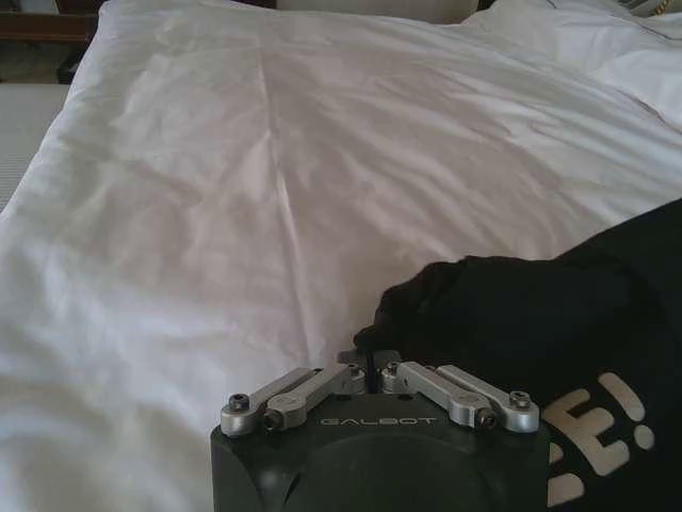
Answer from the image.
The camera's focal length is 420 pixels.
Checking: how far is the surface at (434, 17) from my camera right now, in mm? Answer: The depth is 2983 mm.
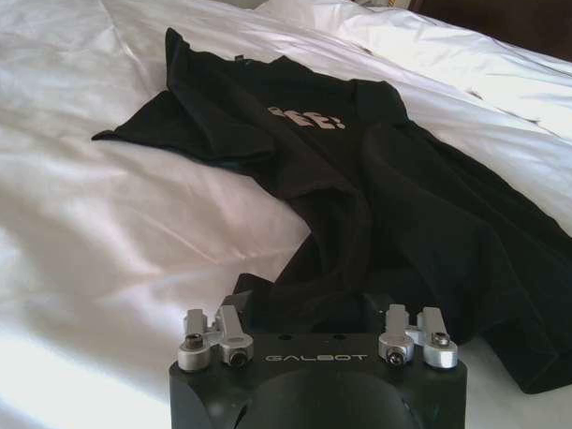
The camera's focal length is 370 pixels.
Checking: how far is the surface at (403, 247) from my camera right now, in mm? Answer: The depth is 277 mm.
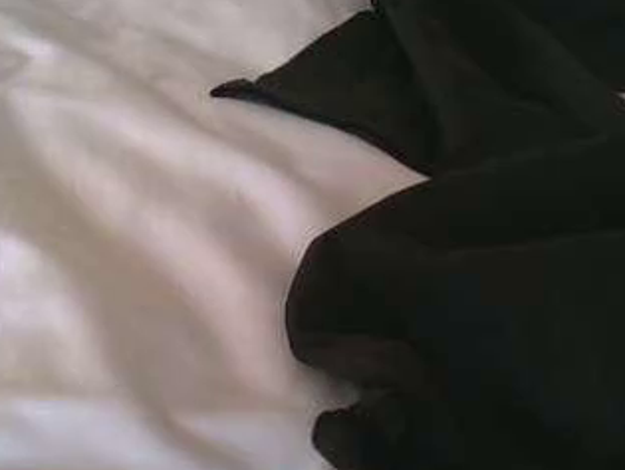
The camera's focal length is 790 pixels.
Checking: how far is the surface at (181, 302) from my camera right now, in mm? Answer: The depth is 259 mm.
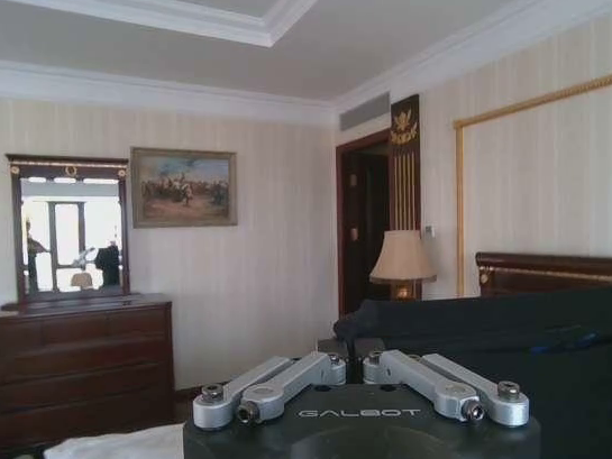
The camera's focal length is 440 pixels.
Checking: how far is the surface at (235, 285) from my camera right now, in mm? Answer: The depth is 3638 mm.
